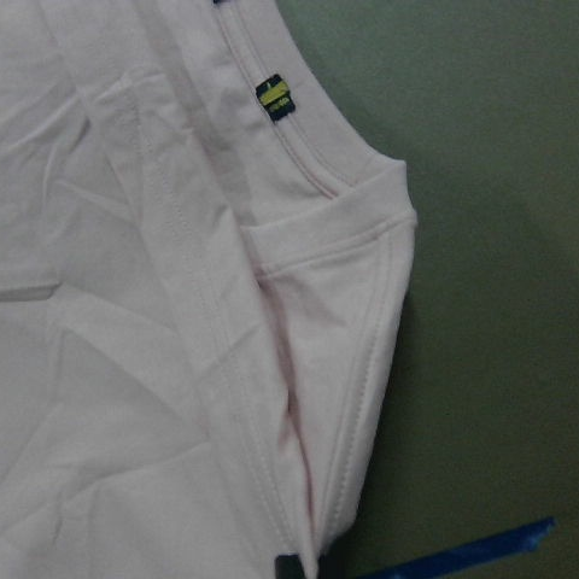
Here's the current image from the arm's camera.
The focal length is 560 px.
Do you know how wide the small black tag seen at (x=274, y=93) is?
Approx. 12 millimetres.

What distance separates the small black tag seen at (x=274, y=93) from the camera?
Approx. 226 millimetres.

